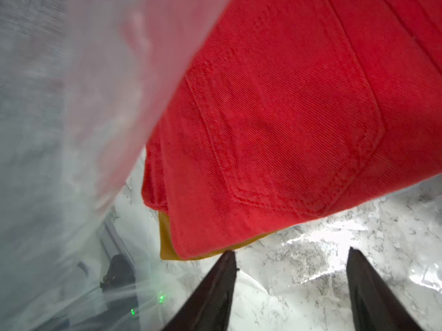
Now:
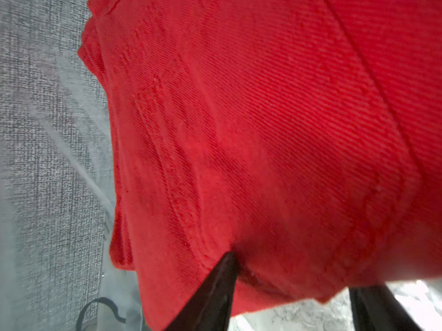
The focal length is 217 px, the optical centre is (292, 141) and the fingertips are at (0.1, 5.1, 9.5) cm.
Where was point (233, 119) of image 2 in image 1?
[278, 98]
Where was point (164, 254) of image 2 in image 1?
[203, 188]
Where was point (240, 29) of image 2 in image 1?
[293, 44]
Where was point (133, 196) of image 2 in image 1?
[175, 147]
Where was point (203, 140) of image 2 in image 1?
[246, 109]
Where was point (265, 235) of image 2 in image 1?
[290, 168]
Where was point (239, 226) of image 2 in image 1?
[270, 165]
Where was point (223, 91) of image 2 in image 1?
[273, 80]
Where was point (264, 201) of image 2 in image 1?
[292, 147]
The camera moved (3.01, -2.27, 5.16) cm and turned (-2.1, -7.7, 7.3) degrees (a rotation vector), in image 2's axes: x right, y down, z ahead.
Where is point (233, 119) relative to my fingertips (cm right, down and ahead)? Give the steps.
Same point in image 1: (278, 98)
Lens distortion: small
Without the rotation = (278, 98) rotated by (2.1, 7.7, -7.3) degrees = (301, 90)
Parallax in x = 301 − 233 = 68 px
Pixels from centre = 301 − 292 = 9 px
Depth = (focal length × move right − pixels from centre × move ahead) / parallax = (217 × 3.01 − 9 × 5.16) / 68 = (653.17 − 46.44) / 68 = 606.73 / 68 = 8.9 cm
Right of the camera = (x − centre x) × depth / focal length = (233 − 292) × 8.9 / 217 = -2.4 cm
Down from the camera = (y − centre y) × depth / focal length = (119 − 141) × 8.9 / 217 = -0.9 cm
Offset = (right, down, depth) − fingertips = (-2.4, -0.9, 8.9) − (0.1, 5.1, 9.5) = (-2.5, -6.0, -0.6) cm
Would closing now pinch that exact spot? no
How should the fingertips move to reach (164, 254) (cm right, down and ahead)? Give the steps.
Same point in image 1: (203, 188)
Lens distortion: small
Without the rotation = (203, 188) rotated by (2.1, 7.7, -7.3) degrees = (242, 187)
Parallax in x = 242 − 164 = 78 px
Pixels from centre = 242 − 292 = -50 px
Depth = (focal length × move right − pixels from centre × move ahead) / parallax = (217 × 3.01 − (-50) × 5.16) / 78 = (653.17 − (-258)) / 78 = 911.17 / 78 = 11.7 cm
Right of the camera ≈ -6.9 cm
Down from the camera ≈ 5.7 cm
Offset = (right, down, depth) − fingertips = (-6.9, 5.7, 11.7) − (0.1, 5.1, 9.5) = (-7.0, 0.6, 2.2) cm
Would closing now pinch that exact spot? no
